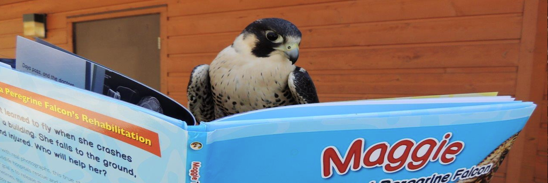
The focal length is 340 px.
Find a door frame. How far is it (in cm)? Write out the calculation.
Position in the image: (125, 14)
Edges: (67, 16), (166, 41)
Size in the image = sqrt((166 - 67)**2 + (41 - 16)**2) = 102 px
Physical size ~ 95.0 cm
Depth = focal length * physical size / size in the image = 340 * 95.0 / 102 = 316.7 cm
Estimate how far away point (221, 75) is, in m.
1.108
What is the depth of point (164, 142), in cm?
49.5
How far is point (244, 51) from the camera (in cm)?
111.9
